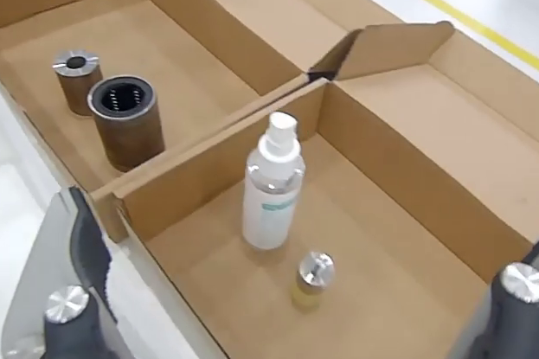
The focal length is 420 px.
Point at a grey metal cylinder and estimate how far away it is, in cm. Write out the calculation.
Pixel: (122, 102)
Endpoints: (99, 131), (159, 108)
Span in the image = √((159 − 99)² + (131 − 108)²) = 64 px
True span ≈ 5.0 cm
Distance from the camera = focal length × true span ÷ span in the image = 420 × 5.0 ÷ 64 = 32.8 cm
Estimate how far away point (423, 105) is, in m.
0.419
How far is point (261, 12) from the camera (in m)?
0.468
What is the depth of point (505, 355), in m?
0.072
